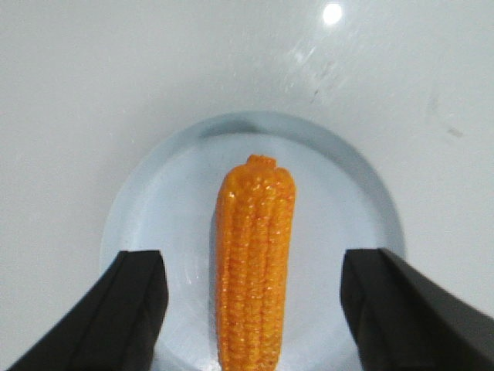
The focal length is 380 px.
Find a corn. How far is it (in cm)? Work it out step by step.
Location: (256, 196)
Opposite edges: (216, 260), (286, 267)
Size in pixels = √((286 − 216)² + (267 − 260)²) = 70 px
Actual size ≈ 3.9 cm
Distance = focal length × actual size ÷ size in pixels = 380 × 3.9 ÷ 70 = 21.2 cm
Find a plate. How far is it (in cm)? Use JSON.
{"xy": [162, 212], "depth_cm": 24.4}
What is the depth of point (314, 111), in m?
0.247
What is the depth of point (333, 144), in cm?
24.6
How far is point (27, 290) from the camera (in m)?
0.244
